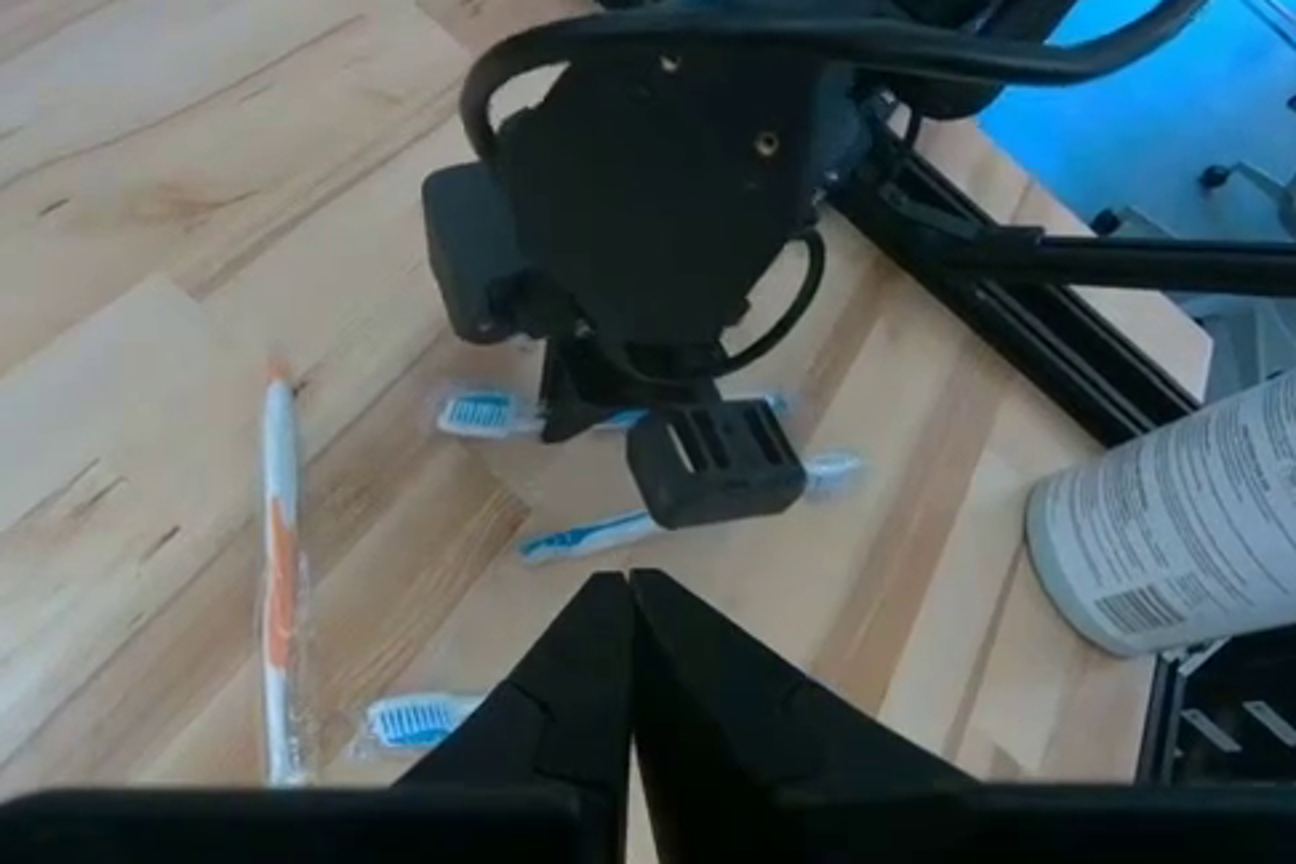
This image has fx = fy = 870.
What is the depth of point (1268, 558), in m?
0.365
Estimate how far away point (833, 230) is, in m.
0.512
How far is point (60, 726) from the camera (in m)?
0.263
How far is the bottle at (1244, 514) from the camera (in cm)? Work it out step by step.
Physical size ≈ 9.8 cm
Endpoints: (1203, 411), (1287, 621)
Apparent size = √((1287 − 1203)² + (621 − 411)²) = 226 px
Distance from the camera = focal length × physical size / apparent size = 870 × 9.8 / 226 = 37.7 cm
